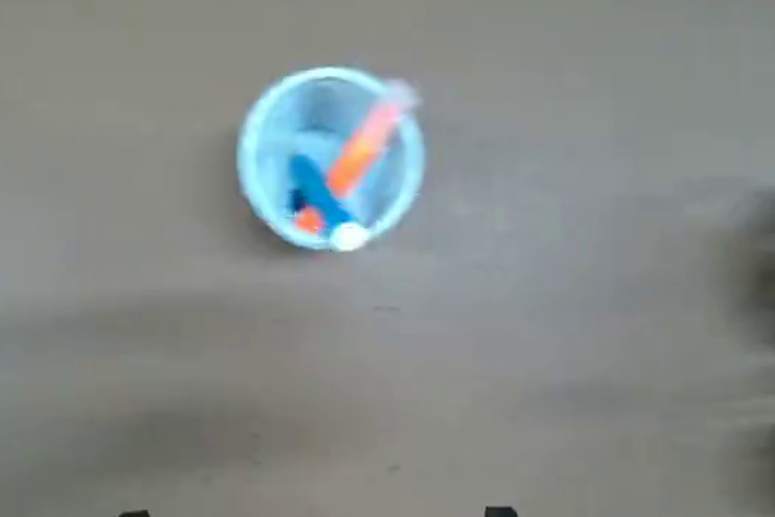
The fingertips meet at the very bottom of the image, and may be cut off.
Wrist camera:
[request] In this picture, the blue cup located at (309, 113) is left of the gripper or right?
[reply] left
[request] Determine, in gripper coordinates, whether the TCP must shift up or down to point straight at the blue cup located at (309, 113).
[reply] up
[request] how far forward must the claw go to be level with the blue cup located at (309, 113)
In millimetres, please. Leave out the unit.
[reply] 181
